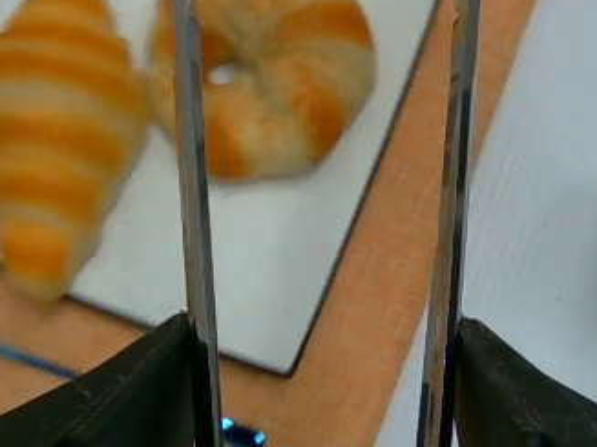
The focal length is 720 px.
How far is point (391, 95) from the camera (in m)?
0.365
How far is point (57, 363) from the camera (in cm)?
33.5
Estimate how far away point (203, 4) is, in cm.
32.7
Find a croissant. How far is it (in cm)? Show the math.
Position in the image: (55, 114)
Opposite edges: (24, 1), (94, 251)
Span in the image = √((94 - 24)² + (251 - 1)²) = 260 px
True span ≈ 11.6 cm
Depth = focal length × true span / span in the image = 720 × 11.6 / 260 = 32.1 cm
